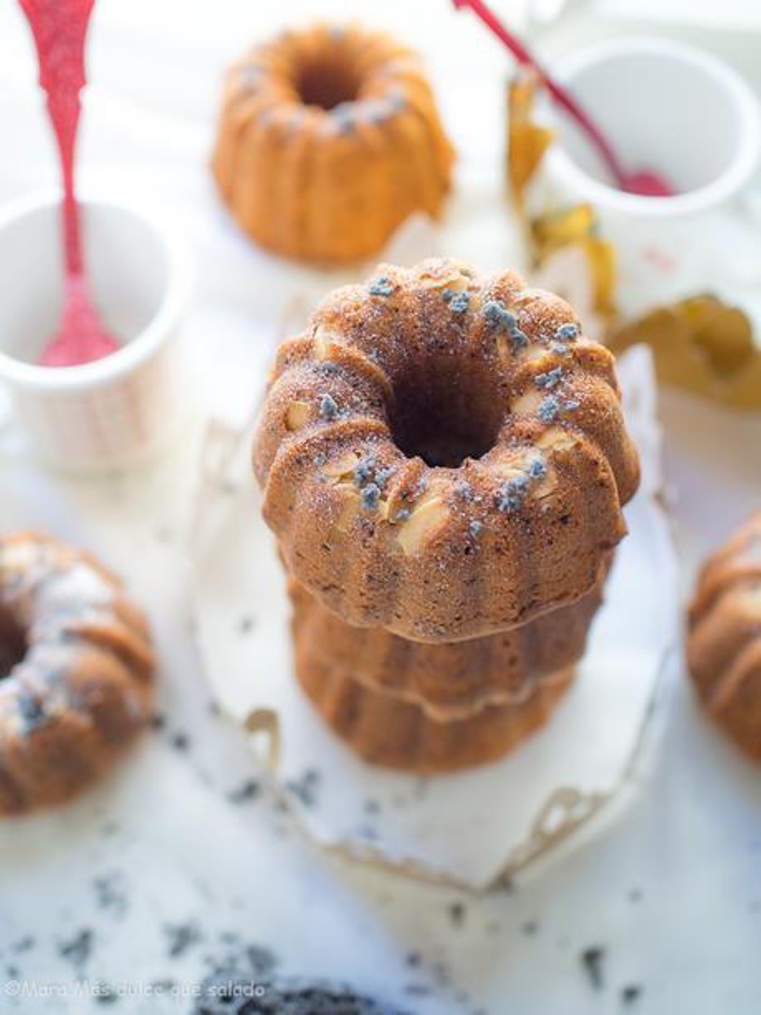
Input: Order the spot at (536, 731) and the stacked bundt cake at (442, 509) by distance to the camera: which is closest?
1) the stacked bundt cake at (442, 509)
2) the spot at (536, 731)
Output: 1
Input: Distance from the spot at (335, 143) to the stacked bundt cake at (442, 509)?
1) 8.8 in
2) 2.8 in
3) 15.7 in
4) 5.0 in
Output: 1
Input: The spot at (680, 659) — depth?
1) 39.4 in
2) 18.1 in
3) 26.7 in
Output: 3
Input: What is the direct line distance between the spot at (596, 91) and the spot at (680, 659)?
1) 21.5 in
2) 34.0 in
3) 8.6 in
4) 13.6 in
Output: 3
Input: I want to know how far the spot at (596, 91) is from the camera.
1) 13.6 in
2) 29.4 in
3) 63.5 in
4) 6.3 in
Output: 2
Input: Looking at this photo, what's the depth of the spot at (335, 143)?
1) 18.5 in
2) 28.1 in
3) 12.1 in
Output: 2
